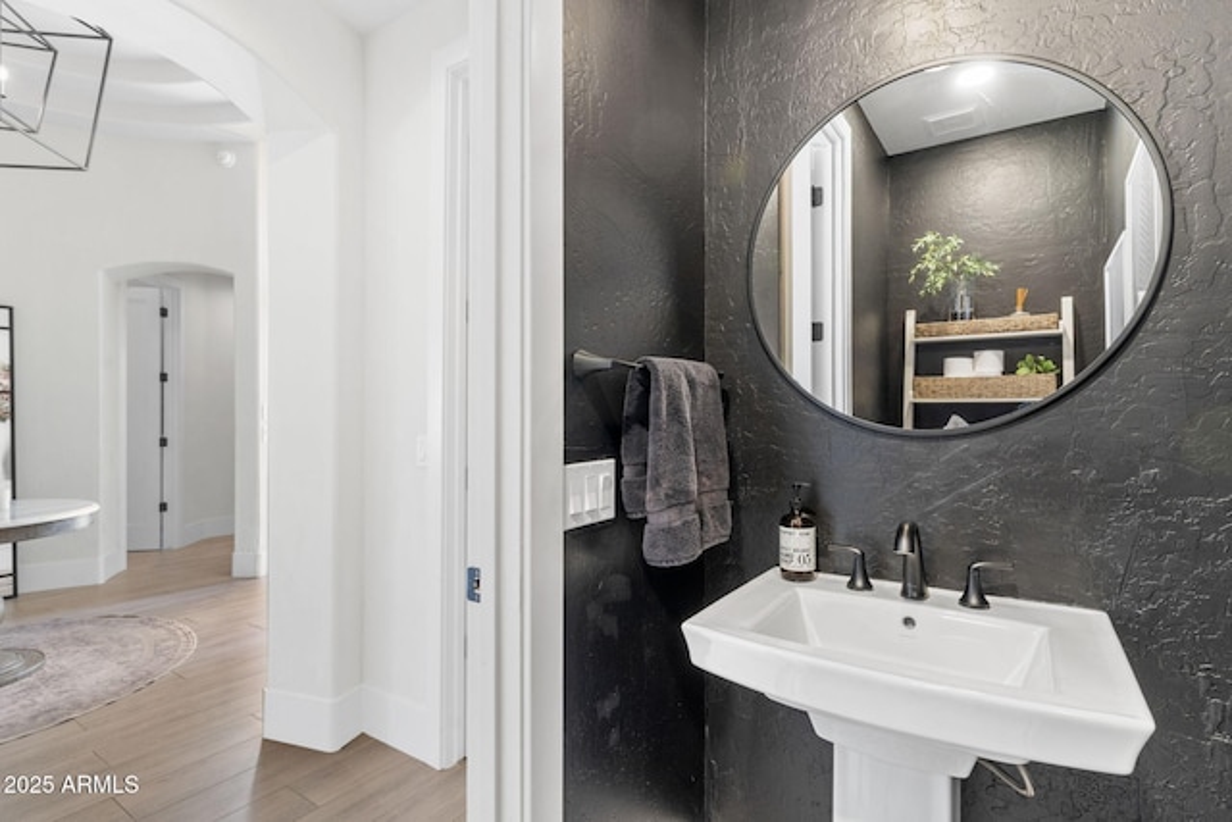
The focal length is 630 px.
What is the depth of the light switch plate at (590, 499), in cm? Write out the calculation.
Opposite edges: (590, 460), (590, 525)
Actual size ≈ 12.6 cm
Apparent size = 525 − 460 = 65 px
Distance = focal length × actual size ÷ apparent size = 630 × 12.6 ÷ 65 = 122.1 cm
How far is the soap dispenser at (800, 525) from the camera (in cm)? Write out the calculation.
Opposite edges: (798, 482), (798, 581)
Actual size ≈ 21.8 cm
Apparent size = 581 − 482 = 99 px
Distance = focal length × actual size ÷ apparent size = 630 × 21.8 ÷ 99 = 138.7 cm
